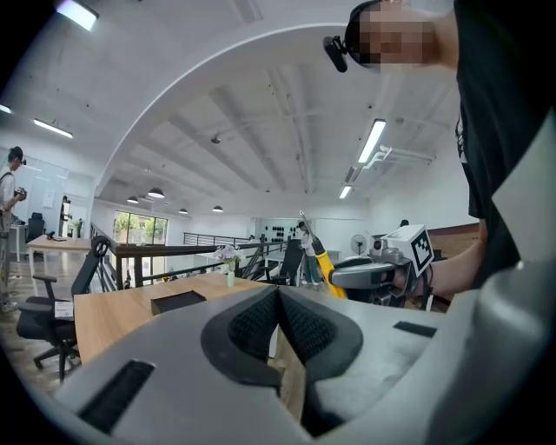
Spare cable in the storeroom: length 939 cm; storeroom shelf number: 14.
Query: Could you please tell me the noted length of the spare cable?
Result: 939 cm
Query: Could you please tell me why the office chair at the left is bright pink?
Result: It isn't pink; it's black.
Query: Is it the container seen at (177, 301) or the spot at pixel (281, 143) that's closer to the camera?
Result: I'd say the container seen at (177, 301).
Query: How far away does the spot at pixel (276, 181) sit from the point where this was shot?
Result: Looks like 4.96 meters.
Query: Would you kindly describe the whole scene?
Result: This is a wide, fisheye view of a bright indoor workspace with a white ceiling, desks and office chairs. A person in a dark top stands close by on the right, near a hand-held device with a black-and-white square marker. Another person is standing at the far left.
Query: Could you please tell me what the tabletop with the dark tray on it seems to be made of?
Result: It seems to be made of wood or a wood-look board.
